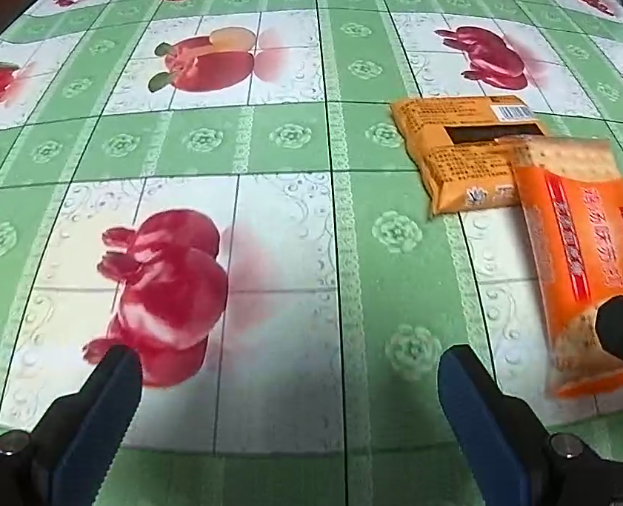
- Kindly provide the distance between the point at <418, 258> and the counter located at <338, 264>. Measure in mm. Digits only.
= 35
- What's the distance to the counter located at <338, 264> from the camera position, in mm? Digits only.
= 194
- Estimate how far from the lens the point at <18, 385> is. Measure in mm. Digits only.
= 156
- What's the distance to the point at <418, 258> from the camera position, in mm? Digits only.
= 196
